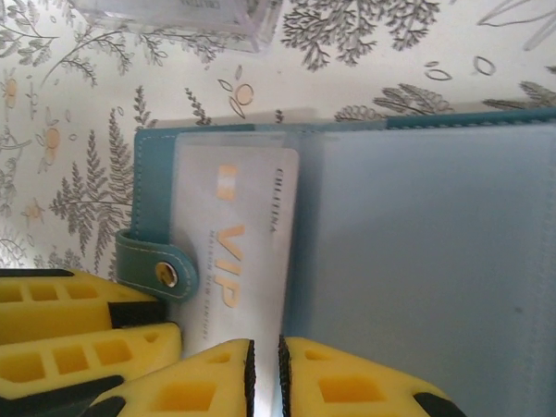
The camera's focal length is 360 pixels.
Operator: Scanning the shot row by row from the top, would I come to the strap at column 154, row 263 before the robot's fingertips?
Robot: Yes
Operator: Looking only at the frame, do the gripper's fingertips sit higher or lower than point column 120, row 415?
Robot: Higher
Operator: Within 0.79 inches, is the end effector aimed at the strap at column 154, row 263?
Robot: No
